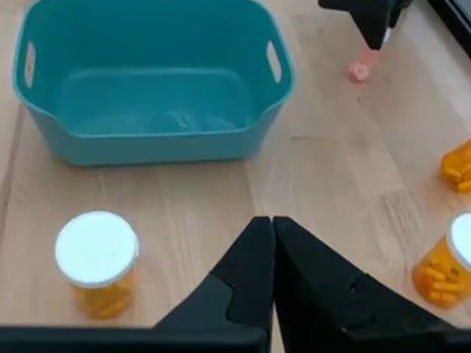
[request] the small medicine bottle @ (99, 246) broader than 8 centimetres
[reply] No.
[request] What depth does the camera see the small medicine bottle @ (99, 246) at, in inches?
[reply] 10 inches.
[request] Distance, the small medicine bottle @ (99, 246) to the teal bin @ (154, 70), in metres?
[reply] 0.23 metres.
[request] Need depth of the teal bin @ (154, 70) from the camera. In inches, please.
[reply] 17 inches.
